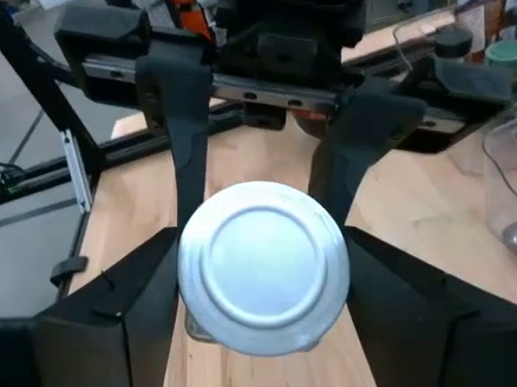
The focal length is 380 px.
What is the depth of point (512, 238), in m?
0.391
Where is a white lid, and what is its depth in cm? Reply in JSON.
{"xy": [263, 264], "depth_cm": 10.0}
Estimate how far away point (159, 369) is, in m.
0.084
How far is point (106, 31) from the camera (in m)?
0.149
